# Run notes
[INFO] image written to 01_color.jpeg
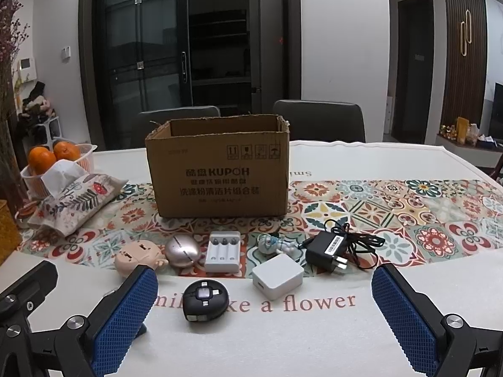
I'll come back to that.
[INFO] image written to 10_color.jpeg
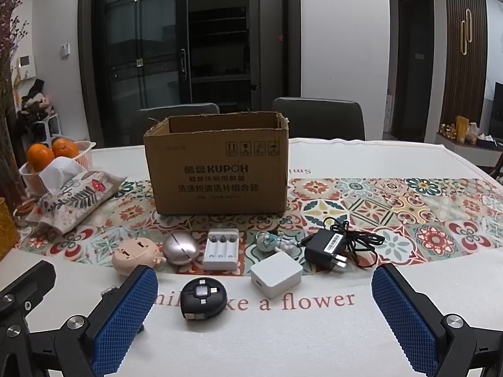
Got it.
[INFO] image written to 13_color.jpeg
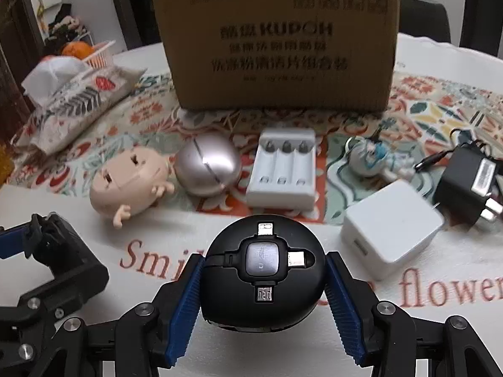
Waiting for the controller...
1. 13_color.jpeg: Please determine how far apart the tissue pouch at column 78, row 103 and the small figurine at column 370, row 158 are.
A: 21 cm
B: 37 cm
B
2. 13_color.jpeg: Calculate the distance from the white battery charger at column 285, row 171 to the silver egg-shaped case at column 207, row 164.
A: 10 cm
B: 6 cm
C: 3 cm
B
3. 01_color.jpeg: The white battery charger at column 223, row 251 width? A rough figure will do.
5 cm.
